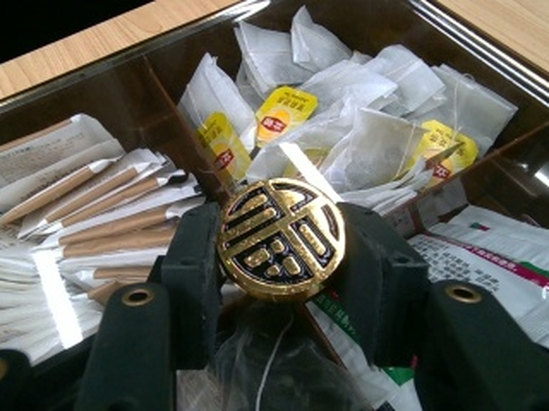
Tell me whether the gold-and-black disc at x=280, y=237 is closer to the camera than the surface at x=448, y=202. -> Yes.
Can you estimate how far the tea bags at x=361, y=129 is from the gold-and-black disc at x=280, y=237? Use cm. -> 8.2 centimetres.
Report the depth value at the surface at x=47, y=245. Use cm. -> 13.7 centimetres.
